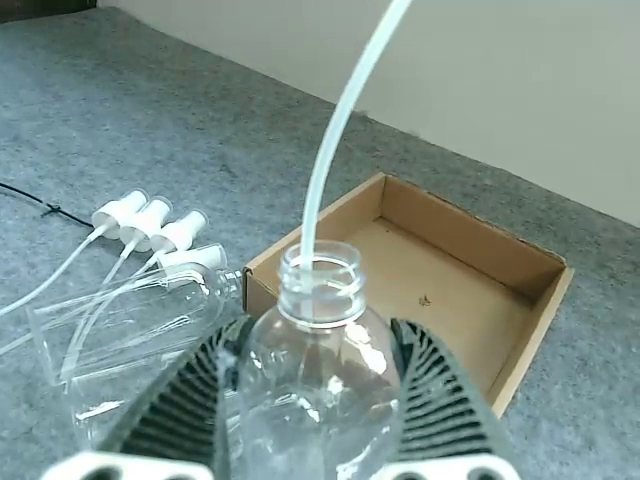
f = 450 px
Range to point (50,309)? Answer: 0.265 m
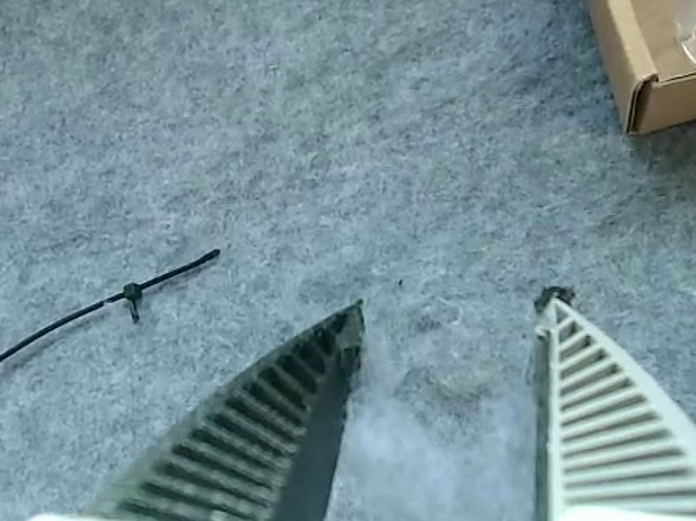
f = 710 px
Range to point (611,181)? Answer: 0.207 m
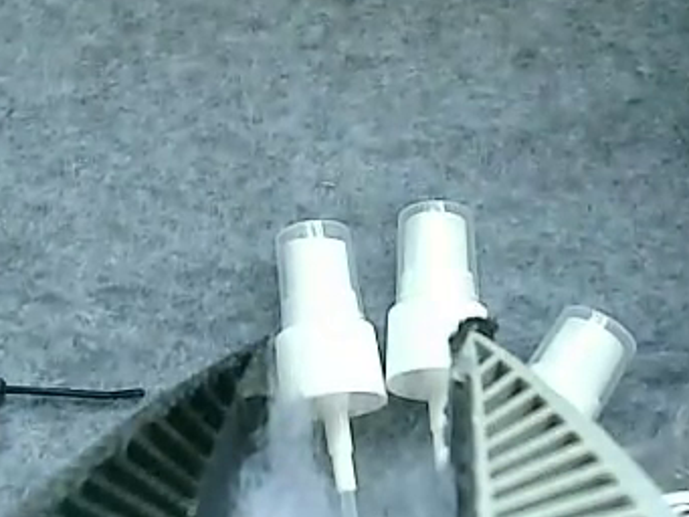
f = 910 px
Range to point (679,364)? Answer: 0.207 m
